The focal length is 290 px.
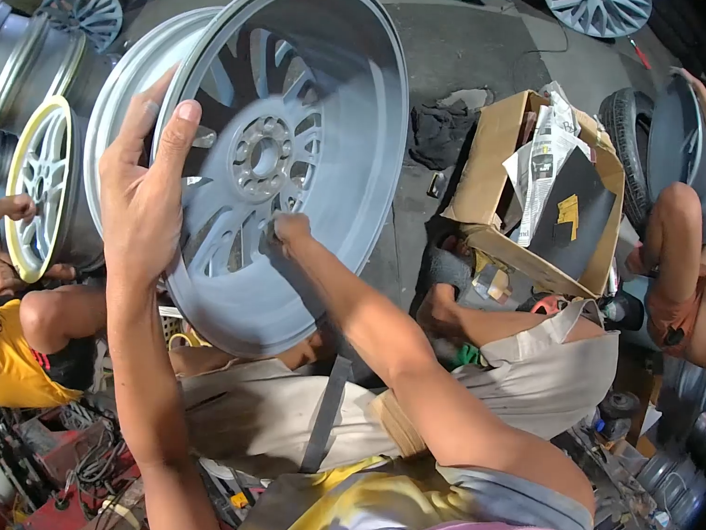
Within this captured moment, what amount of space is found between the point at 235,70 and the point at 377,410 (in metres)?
0.51

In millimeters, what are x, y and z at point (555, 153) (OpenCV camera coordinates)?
(428, -231, 455)

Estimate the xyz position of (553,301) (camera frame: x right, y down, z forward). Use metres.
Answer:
(0.537, 0.091, 0.624)

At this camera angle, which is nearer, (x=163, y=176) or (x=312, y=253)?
(x=163, y=176)

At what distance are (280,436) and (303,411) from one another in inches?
1.91

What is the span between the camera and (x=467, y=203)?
555mm

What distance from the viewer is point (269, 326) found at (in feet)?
1.34

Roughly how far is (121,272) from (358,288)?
0.30 m

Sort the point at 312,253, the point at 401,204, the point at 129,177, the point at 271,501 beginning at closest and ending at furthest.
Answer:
the point at 129,177, the point at 271,501, the point at 312,253, the point at 401,204

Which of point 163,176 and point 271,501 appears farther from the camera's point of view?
point 271,501

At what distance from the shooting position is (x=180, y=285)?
0.20 metres

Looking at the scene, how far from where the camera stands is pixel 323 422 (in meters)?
0.33

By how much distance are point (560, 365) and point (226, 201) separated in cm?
51.8

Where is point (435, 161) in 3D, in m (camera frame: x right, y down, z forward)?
(0.206, -0.253, 0.658)

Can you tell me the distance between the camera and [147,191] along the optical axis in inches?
4.87

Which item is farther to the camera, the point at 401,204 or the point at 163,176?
the point at 401,204

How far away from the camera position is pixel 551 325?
0.32 metres

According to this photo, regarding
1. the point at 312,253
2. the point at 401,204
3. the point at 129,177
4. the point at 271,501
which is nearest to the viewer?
the point at 129,177

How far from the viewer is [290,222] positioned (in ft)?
1.49

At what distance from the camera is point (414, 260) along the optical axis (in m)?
0.71

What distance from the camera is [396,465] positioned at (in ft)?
1.04

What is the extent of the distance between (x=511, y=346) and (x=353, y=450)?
0.875 feet

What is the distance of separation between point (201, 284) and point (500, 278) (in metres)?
0.68
